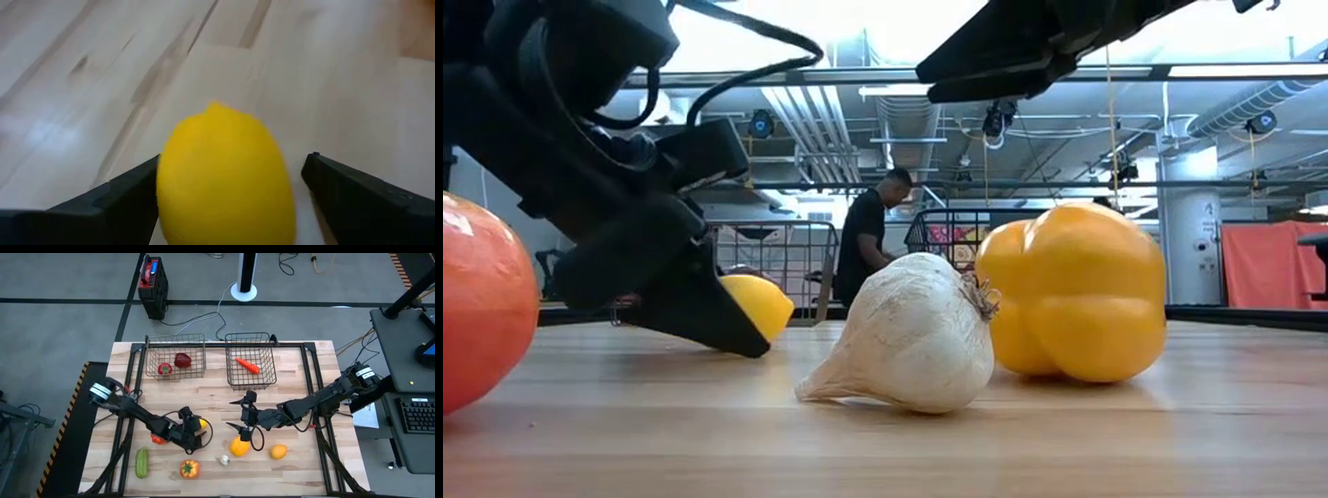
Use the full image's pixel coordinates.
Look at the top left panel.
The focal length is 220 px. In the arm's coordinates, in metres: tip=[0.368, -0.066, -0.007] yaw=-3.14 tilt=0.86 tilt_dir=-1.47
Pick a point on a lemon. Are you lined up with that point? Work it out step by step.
Lemon: at (224, 177)
Spot straight below the gripper: (239, 163)
Offset right in the picture ≈ -0.004 m
Offset up in the picture ≈ -0.017 m
Picture right, in the arm's axes = (cos(yaw), sin(yaw)) = (cos(-3.14), sin(-3.14)) = (-1.000, -0.002)
Picture up, in the arm's axes = (-sin(yaw), cos(yaw)) = (0.002, -1.000)
Move = offset right × picture right + offset up × picture up = -0.004 × (-1.000, -0.002) + (-0.017) × (0.002, -1.000) = (0.004, 0.017) m
Target = tip + move = (0.368, -0.066) + (0.004, 0.017) = (0.372, -0.049) m
Distance to move = √(0.004² + 0.017²) = 0.017 m
Lined up (within 0.02 m)? 0.017 < 0.02, so yes
